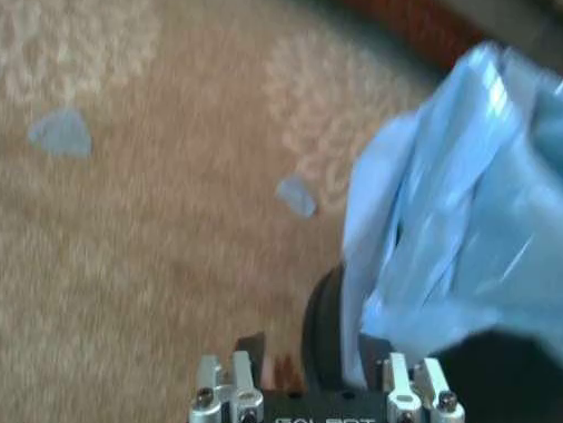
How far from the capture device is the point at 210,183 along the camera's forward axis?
1.502ft

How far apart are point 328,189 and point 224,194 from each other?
165mm

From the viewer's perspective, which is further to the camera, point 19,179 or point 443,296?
point 19,179

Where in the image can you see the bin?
(468,372)

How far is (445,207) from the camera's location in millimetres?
214

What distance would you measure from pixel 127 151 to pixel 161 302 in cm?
15.2

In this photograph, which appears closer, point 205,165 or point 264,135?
point 205,165

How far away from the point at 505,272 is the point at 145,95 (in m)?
0.440

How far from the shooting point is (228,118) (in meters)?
0.527

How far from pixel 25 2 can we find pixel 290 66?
38.8 centimetres

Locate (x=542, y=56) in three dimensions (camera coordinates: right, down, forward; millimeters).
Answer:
(542, -242, 737)

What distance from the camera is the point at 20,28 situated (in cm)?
44.9

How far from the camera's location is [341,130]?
0.629 metres

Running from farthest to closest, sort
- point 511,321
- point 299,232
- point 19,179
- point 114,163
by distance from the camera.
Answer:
1. point 299,232
2. point 114,163
3. point 19,179
4. point 511,321

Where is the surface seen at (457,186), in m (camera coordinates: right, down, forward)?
(0.105, -0.011, 0.213)

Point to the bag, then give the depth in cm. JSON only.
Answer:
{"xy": [502, 205], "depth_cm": 20.3}

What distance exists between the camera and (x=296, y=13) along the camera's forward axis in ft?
2.511

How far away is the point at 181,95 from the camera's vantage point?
512 mm

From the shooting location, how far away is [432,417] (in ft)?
0.395
